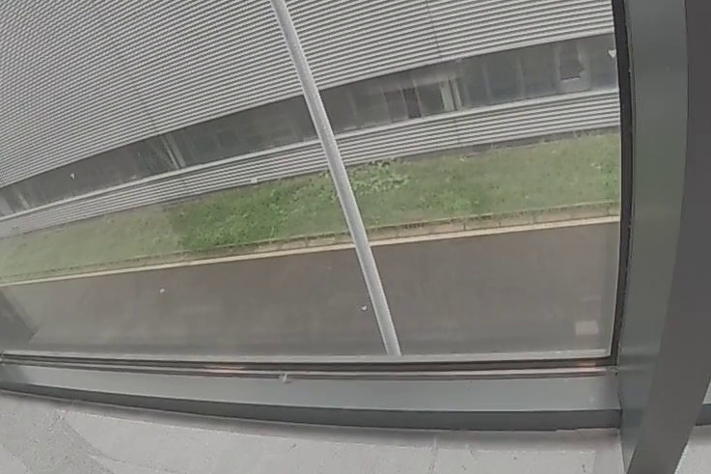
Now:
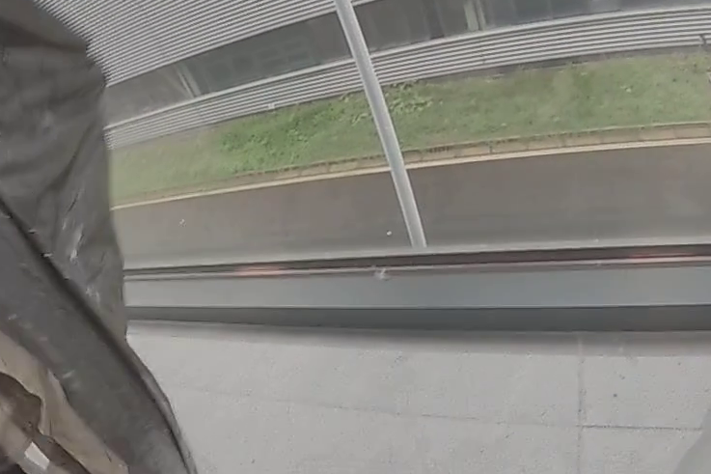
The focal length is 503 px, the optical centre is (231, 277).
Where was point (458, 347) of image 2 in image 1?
[339, 439]
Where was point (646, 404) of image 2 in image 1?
out of view
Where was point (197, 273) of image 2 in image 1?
[143, 367]
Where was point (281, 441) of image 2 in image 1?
out of view
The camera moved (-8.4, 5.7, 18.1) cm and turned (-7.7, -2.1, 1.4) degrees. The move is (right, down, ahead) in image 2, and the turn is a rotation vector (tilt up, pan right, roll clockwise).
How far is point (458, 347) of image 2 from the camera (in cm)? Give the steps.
Match in image 1: (339, 439)
Lens distortion: too large to triangulate
Estimated depth: about 59.5 cm
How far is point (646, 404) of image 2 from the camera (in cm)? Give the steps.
Match in image 1: out of view, so can't triangulate
Estimated depth: about 43.1 cm
